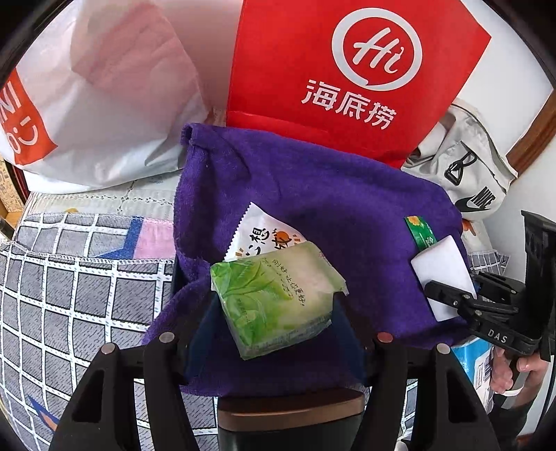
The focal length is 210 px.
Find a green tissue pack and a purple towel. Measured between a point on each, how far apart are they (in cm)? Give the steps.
Green tissue pack: at (275, 296), depth ≈ 11.4 cm
Purple towel: at (350, 204), depth ≈ 21.6 cm
Offset in the image plane ≈ 10.6 cm
Depth offset = 21.6 − 11.4 = 10.2 cm
Total distance = √(offset in the image plane² + depth offset²) = √(10.6² + 10.2²) = 14.7 cm
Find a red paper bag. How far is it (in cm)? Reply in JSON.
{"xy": [346, 75], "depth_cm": 13.3}
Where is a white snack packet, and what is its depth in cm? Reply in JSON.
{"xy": [259, 233], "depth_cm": 16.5}
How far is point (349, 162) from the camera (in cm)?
20.9
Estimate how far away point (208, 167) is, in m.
0.16
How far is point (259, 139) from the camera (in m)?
0.18
